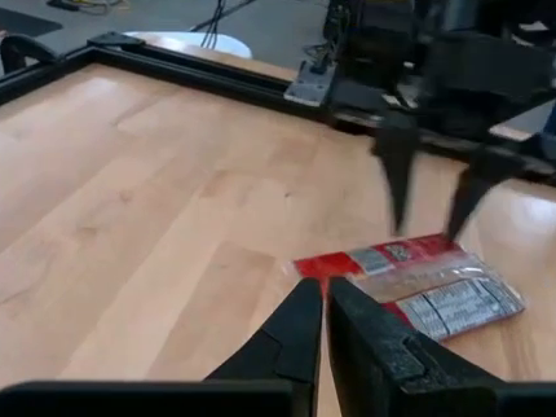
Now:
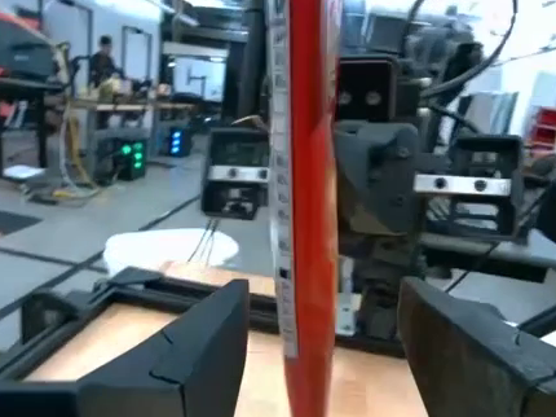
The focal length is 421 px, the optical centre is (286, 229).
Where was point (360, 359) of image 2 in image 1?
[324, 131]
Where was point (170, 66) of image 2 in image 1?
out of view
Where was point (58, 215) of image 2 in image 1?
[78, 22]
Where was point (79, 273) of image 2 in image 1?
hidden
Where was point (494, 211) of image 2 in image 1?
moved
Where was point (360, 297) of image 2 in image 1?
[334, 74]
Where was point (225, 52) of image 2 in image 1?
out of view
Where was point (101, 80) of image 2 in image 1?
out of view
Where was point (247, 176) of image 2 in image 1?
out of view
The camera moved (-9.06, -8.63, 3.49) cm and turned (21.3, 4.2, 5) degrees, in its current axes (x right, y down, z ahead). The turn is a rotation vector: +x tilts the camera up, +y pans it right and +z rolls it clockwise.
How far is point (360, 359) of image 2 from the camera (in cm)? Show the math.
In image 1: (324, 131)
Lens distortion: small
With the camera's turn undone = (324, 131) rotated by (-21.3, -4.2, -5) degrees = (291, 288)
Parallax in y = 288 - 359 = -71 px
Pixels from centre = 288 - 229 = 59 px
Depth = (focal length * move down - pixels from centre * move ahead) / parallax = (421 * (-8.63) - 59 * 3.49) / (-71) = (-3633.23 - 205.91) / (-71) = -3839.14 / (-71) = 54.1 cm
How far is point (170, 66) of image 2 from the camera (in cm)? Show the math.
In image 1: out of view, so can't triangulate
Depth by eye ≈ 529.2 cm
